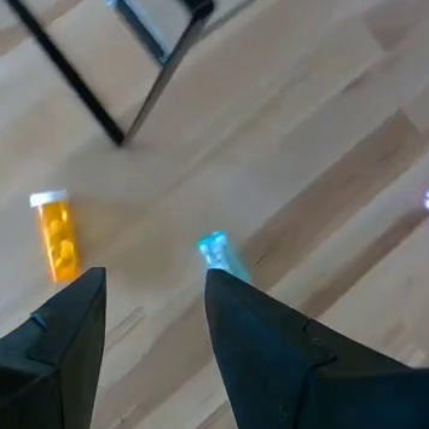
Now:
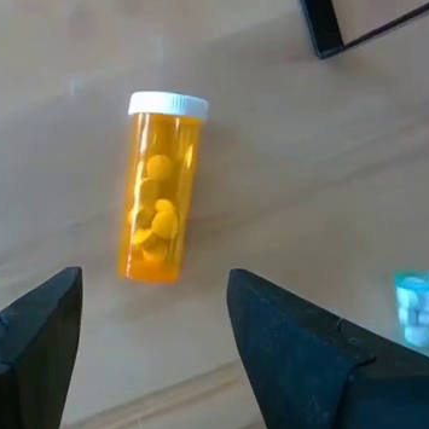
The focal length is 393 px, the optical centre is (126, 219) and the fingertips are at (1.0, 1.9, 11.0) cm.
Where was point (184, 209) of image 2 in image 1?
[74, 242]
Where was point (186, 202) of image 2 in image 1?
[74, 239]
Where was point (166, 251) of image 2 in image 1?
[72, 265]
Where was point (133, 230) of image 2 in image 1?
[52, 260]
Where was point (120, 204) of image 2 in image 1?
[44, 250]
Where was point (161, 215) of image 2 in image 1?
[64, 249]
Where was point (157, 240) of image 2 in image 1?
[65, 261]
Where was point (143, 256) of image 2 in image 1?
[62, 270]
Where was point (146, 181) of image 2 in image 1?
[51, 235]
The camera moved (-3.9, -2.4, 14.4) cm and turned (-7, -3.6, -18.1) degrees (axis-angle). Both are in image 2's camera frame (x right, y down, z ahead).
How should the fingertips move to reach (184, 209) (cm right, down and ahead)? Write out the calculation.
Same point in image 1: (74, 242)
Lens distortion: small
With the camera's turn undone = (74, 242) rotated by (7, 3.6, 18.1) degrees = (101, 181)
Disparity in x = 101 - 184 = -83 px
Pixels from centre = 101 - 126 = -25 px
Depth = (focal length * move right - pixels from centre * move ahead) / disparity = (393 * (-3.9) - (-25) * 14.4) / (-83) = (-1532.7 - (-360)) / (-83) = -1172.7 / (-83) = 14.1 cm
Right of the camera = (x - centre x) * depth / focal length = (184 - 126) * 14.1 / 393 = 2.1 cm
Down from the camera = (y - centre y) * depth / focal length = (209 - 219) * 14.1 / 393 = -0.4 cm
Offset = (right, down, depth) - fingertips = (2.1, -0.4, 14.1) - (1.0, 1.9, 11.0) = (1.1, -2.3, 3.1) cm
Between the fingers? no
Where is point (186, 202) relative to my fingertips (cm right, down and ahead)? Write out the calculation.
Same point in image 1: (74, 239)
Lens distortion: small
With the camera's turn undone = (74, 239) rotated by (7, 3.6, 18.1) degrees = (102, 178)
Disparity in x = 102 - 186 = -84 px
Pixels from centre = 102 - 126 = -24 px
Depth = (focal length * move right - pixels from centre * move ahead) / disparity = (393 * (-3.9) - (-24) * 14.4) / (-84) = (-1532.7 - (-345.6)) / (-84) = -1187.1 / (-84) = 14.1 cm
Right of the camera = (x - centre x) * depth / focal length = (186 - 126) * 14.1 / 393 = 2.2 cm
Down from the camera = (y - centre y) * depth / focal length = (202 - 219) * 14.1 / 393 = -0.6 cm
Offset = (right, down, depth) - fingertips = (2.2, -0.6, 14.1) - (1.0, 1.9, 11.0) = (1.2, -2.5, 3.1) cm
Between the fingers? no
